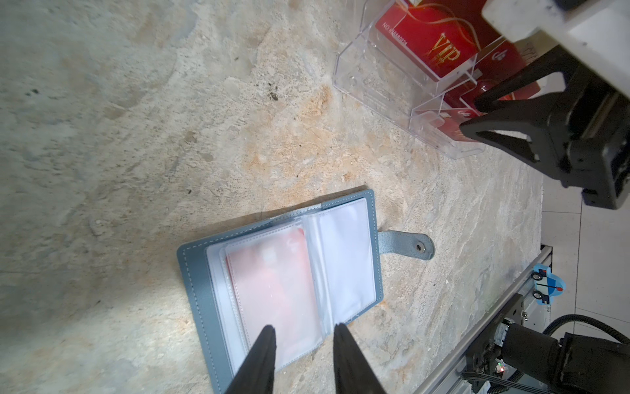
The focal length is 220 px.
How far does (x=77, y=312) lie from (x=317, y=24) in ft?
0.728

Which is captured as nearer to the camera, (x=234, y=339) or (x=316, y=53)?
(x=234, y=339)

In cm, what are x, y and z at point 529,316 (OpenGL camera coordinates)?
(47.4, -20.6, -45.7)

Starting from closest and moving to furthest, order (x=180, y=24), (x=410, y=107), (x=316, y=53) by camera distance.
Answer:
1. (x=180, y=24)
2. (x=316, y=53)
3. (x=410, y=107)

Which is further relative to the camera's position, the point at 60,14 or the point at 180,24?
the point at 180,24

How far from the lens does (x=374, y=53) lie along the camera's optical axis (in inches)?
7.69

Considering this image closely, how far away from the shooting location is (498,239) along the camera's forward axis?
14.69 inches

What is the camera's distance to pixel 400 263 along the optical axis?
0.779 ft

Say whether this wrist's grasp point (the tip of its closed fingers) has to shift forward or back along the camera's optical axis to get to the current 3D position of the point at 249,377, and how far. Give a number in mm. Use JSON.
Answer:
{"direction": "back", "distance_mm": 29}

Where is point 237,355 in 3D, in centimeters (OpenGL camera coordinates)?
(-4.3, -8.8, -14.3)

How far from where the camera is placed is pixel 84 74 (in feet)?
0.339

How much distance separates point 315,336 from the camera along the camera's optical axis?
0.558 feet

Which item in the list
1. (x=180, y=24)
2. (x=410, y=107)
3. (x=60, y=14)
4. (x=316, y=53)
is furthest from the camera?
(x=410, y=107)

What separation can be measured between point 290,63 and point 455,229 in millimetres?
283

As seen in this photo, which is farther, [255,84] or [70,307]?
[255,84]

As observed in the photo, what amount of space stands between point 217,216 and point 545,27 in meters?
0.195

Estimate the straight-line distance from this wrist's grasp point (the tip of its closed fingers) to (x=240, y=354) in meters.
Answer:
0.074

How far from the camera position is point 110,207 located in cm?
11.2

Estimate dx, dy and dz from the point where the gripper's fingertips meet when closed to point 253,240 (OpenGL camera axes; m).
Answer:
(-0.030, 0.033, -0.044)

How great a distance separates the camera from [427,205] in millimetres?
256

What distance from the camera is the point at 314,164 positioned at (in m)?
0.172

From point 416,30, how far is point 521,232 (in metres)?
0.464

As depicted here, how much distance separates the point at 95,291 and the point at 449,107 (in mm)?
304

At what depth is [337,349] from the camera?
7.8 centimetres

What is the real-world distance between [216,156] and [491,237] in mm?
430

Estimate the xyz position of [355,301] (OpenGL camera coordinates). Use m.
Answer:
(0.046, -0.076, -0.195)

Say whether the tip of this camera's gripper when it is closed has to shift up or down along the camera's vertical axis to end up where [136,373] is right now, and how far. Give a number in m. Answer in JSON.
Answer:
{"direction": "down", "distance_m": 0.035}
